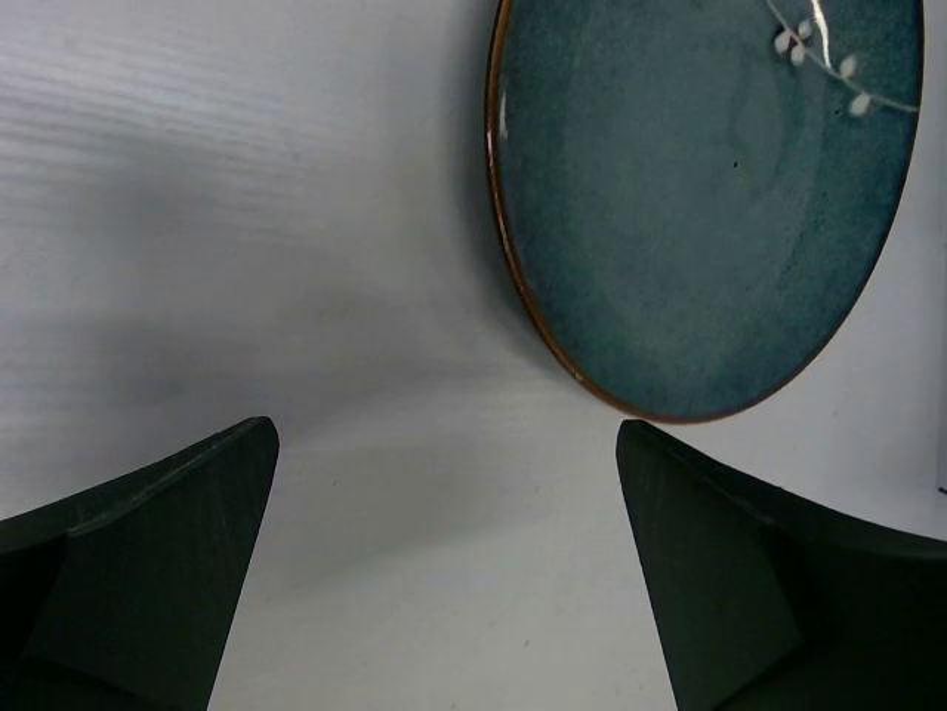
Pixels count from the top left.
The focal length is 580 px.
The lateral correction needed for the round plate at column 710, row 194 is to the right.
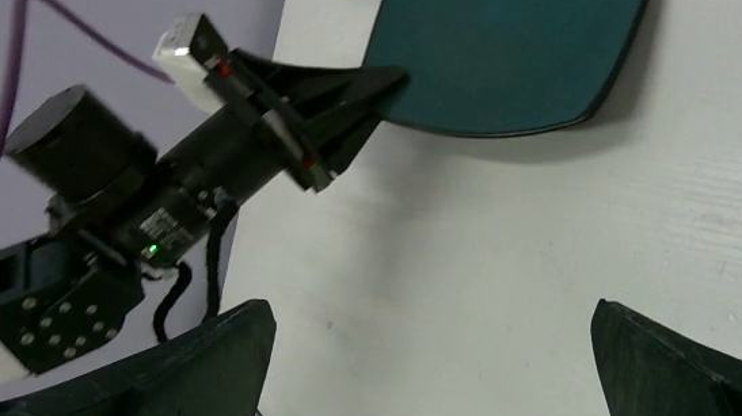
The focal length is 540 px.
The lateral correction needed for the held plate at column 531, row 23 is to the right.
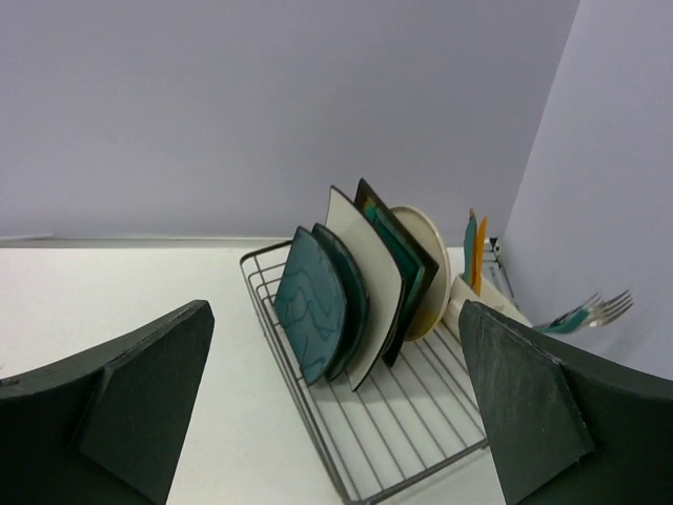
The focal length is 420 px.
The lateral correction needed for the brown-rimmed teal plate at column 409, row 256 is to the right.
